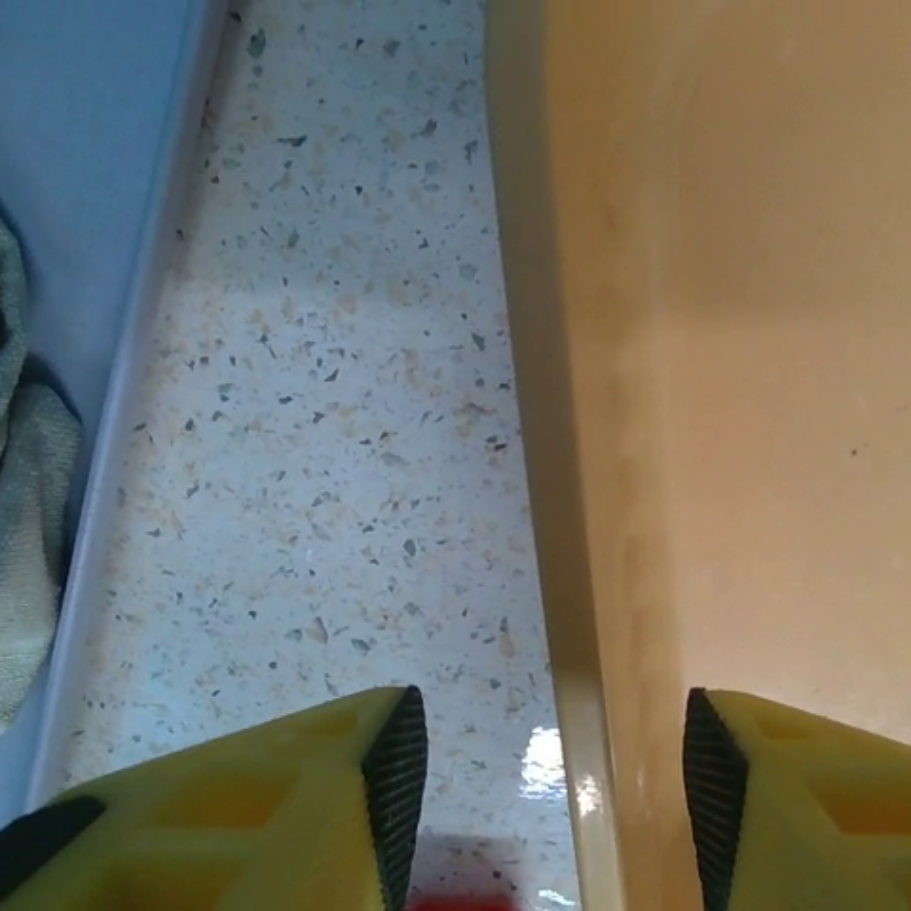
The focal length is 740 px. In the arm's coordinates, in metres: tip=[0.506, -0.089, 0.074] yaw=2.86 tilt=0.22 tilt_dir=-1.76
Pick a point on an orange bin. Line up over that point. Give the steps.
Orange bin: pixel (849, 380)
Where the gripper would land: (562, 560)
Error right in the picture ≈ 0.052 m
Error up in the picture ≈ 0.036 m
Picture right, in the arm's axes = (cos(yaw), sin(yaw)) = (cos(2.86), sin(2.86)) = (-0.961, 0.278)
Picture up, in the arm's axes = (-sin(yaw), cos(yaw)) = (-0.278, -0.961)
Move = error right × picture right + error up × picture up = 0.052 × (-0.961, 0.278) + 0.036 × (-0.278, -0.961) = (-0.060, -0.020) m
Target = tip + move = (0.506, -0.089) + (-0.060, -0.020) = (0.446, -0.109) m
Length of the move = √((-0.060)² + (-0.020)²) = 0.063 m
Lined up before the move (within 0.02 m)? 0.063 ≥ 0.02, so no
